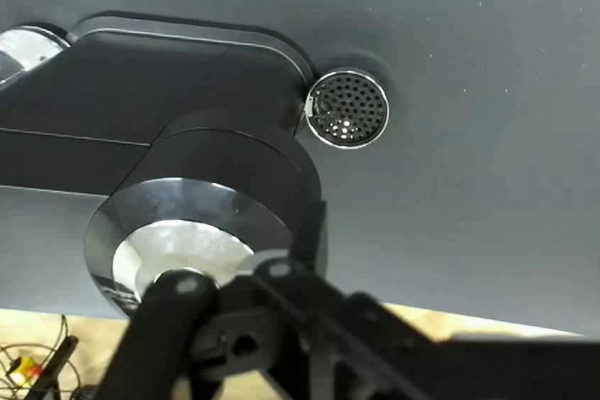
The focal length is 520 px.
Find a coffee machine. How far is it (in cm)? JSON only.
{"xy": [214, 82], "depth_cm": 46.4}
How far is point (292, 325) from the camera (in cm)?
10.1
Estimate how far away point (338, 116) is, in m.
0.56
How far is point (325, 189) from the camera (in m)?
0.62
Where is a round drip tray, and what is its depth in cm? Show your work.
Location: (348, 108)
Edges: (347, 70), (347, 147)
Size in the image = 147 − 70 = 77 px
Real size ≈ 8.6 cm
Distance from the camera = focal length × real size / size in the image = 520 × 8.6 / 77 = 58.1 cm
